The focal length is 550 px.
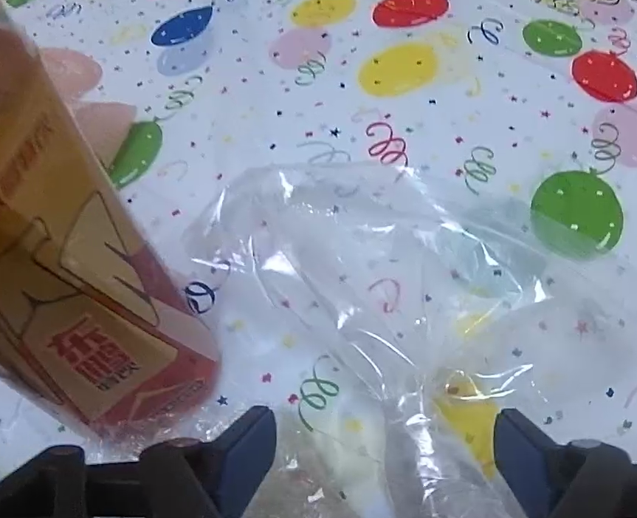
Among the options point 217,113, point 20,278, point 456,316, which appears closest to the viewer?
point 20,278

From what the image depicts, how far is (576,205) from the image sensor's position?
22.8 centimetres

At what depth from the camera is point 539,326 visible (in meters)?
0.201

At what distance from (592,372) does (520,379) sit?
2.9 cm

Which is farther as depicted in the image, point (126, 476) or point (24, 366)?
point (24, 366)

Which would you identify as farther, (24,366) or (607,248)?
(607,248)

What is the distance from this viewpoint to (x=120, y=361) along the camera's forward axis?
0.153 meters

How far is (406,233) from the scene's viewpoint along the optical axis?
9.09 inches

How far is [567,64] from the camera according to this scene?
10.90 inches

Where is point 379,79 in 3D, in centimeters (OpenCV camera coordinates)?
(3.1, -9.7, 28.4)

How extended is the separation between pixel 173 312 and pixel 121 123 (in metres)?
0.149

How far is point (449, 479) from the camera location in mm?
176

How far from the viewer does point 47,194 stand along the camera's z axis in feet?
0.361

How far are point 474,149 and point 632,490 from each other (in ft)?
0.660

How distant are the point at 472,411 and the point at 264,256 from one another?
0.107 m

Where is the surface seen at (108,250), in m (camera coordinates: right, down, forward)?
(-0.054, -0.003, 0.134)

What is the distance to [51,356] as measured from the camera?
0.438 feet

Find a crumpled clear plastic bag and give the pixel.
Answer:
(400, 290)
